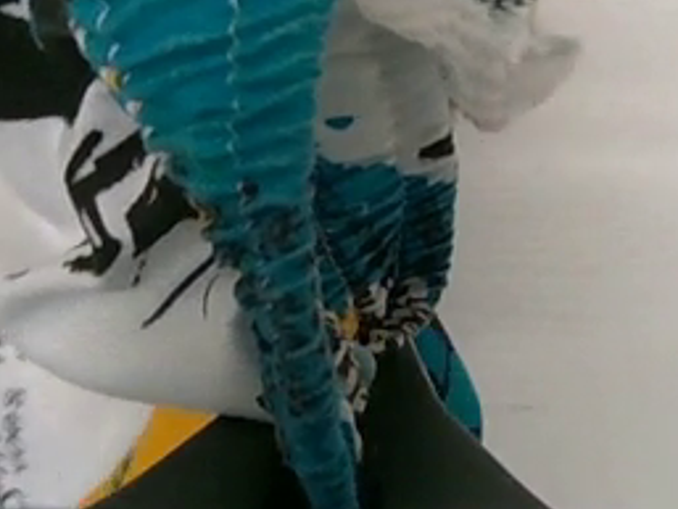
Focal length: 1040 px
Does the surface at x=637, y=201 appear closer to the camera than the surface at x=378, y=391 in this picture? Yes or no?
Answer:
No
Quick one: depth of the surface at x=605, y=330?
Answer:
33.5 centimeters
In this picture, how far from the camera is the surface at x=222, y=11?
Answer:
7.4 centimeters
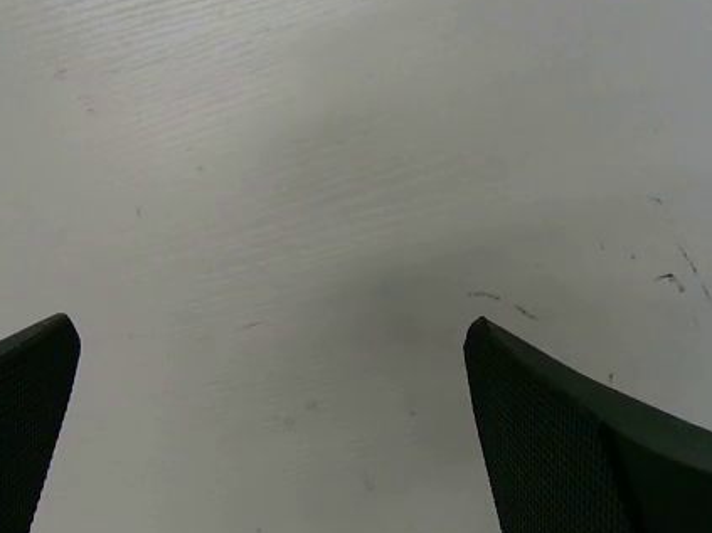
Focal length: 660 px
Does the surface at x=21, y=64 appear closer to the camera than the surface at x=458, y=481 in this picture? Yes or no?
Answer:
Yes
Quick one: depth of the surface at x=19, y=345?
Answer:
11.6 centimeters
In this picture, how far from the camera is the surface at x=413, y=399?
Answer:
33.8 centimeters
